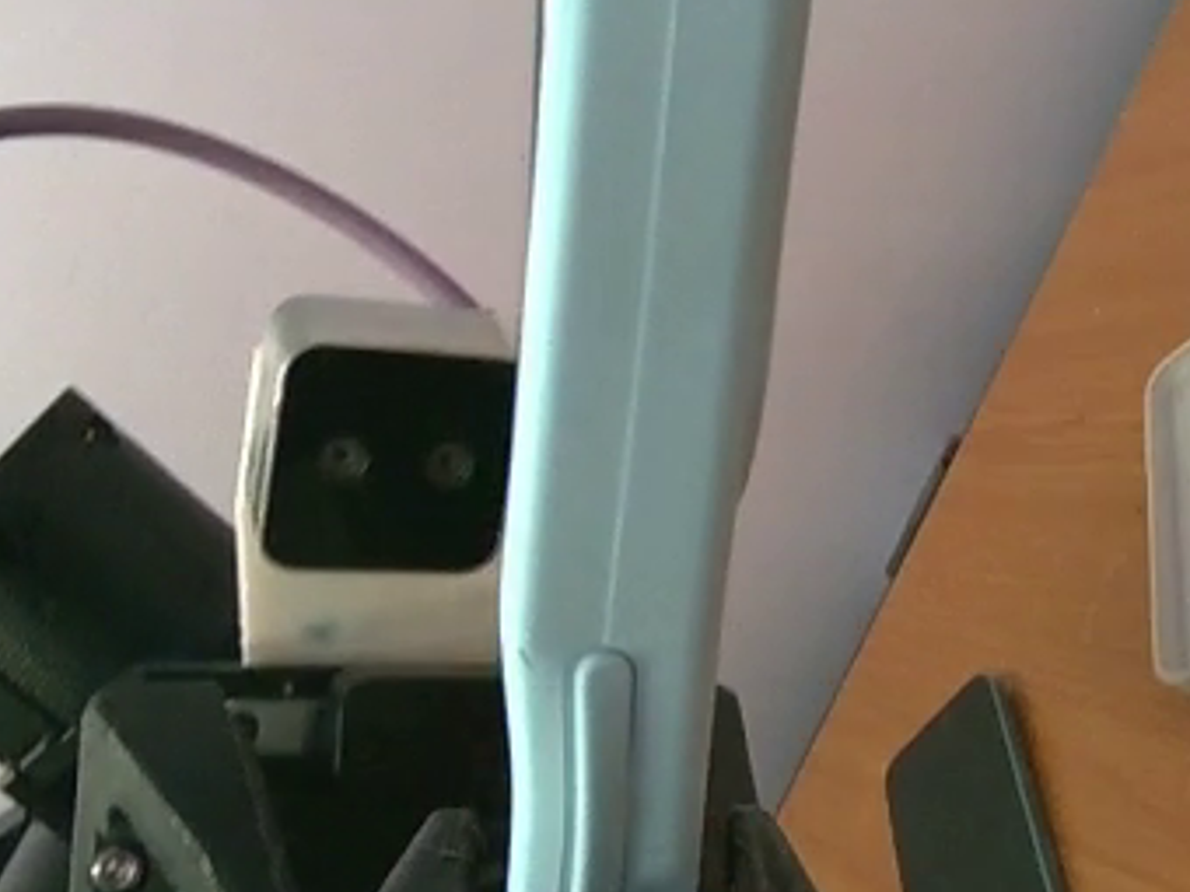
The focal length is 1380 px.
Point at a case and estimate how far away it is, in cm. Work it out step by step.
Location: (649, 197)
Edge pixels: (508, 473), (743, 483)
Span in pixels = √((743 - 508)² + (483 - 473)²) = 235 px
Physical span ≈ 1.2 cm
Depth = focal length × physical span / span in pixels = 1380 × 1.2 / 235 = 7.0 cm
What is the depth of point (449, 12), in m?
0.717
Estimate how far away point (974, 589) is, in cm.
60.2
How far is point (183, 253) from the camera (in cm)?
68.4
